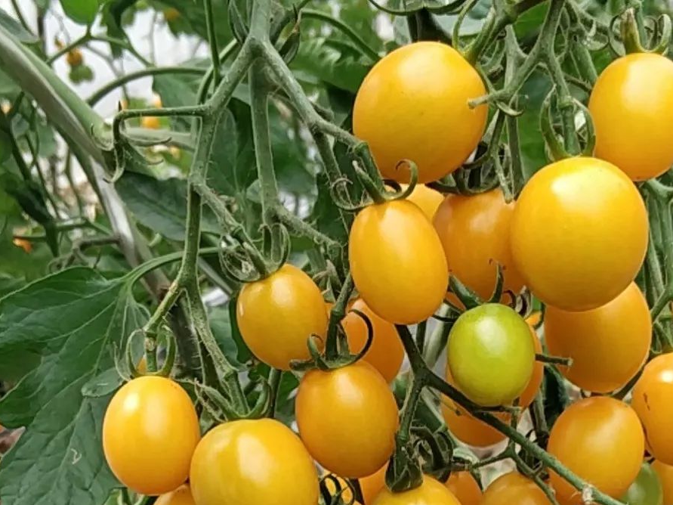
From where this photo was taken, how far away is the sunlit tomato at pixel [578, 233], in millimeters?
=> Approximately 272 mm.
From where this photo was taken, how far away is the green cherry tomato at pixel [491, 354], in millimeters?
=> Approximately 286 mm.
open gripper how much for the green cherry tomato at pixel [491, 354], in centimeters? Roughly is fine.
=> Approximately 2 cm.
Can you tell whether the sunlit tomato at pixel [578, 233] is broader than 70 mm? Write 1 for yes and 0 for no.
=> 0
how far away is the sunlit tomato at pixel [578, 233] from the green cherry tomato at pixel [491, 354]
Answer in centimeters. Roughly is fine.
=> Approximately 3 cm.
